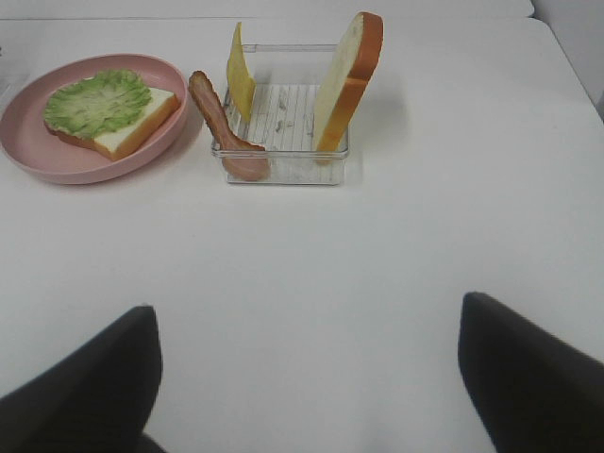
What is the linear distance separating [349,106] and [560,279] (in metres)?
0.234

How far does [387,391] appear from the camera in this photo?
0.345 m

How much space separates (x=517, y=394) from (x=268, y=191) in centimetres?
39.5

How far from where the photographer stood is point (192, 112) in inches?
22.09

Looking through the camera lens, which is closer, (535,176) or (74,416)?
(74,416)

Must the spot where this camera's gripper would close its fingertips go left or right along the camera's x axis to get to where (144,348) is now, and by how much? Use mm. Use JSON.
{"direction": "left", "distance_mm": 36}

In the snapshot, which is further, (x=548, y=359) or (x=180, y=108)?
(x=180, y=108)

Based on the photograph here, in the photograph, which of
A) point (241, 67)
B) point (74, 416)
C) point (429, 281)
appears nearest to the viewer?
point (74, 416)

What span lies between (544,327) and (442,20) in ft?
1.526

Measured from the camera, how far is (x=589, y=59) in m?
0.556

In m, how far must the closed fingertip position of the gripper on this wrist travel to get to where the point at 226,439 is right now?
0.250

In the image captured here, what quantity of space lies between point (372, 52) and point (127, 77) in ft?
0.996

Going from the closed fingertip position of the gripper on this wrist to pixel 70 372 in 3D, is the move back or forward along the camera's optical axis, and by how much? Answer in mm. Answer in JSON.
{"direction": "back", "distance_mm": 35}

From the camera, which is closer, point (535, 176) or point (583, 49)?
point (535, 176)

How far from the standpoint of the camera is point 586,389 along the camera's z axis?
75mm

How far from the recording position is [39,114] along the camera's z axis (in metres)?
0.550

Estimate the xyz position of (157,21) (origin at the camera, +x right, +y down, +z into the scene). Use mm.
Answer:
(-211, -275, 695)

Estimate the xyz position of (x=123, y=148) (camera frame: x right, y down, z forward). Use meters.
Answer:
(-0.188, -0.064, 0.499)

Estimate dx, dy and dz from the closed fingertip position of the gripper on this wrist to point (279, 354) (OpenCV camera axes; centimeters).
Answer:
(-1.7, 8.1, 24.5)

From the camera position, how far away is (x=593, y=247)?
0.418 metres

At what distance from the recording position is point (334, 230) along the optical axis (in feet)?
1.444

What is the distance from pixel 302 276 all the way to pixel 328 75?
227 millimetres

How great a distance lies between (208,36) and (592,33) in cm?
48.2

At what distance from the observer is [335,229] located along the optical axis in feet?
1.447

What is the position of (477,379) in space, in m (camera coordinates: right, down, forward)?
(0.041, 0.040, 0.110)

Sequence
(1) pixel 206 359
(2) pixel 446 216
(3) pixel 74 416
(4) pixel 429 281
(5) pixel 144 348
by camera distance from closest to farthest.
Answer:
(3) pixel 74 416 → (5) pixel 144 348 → (1) pixel 206 359 → (4) pixel 429 281 → (2) pixel 446 216

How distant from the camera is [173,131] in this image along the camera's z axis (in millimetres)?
505
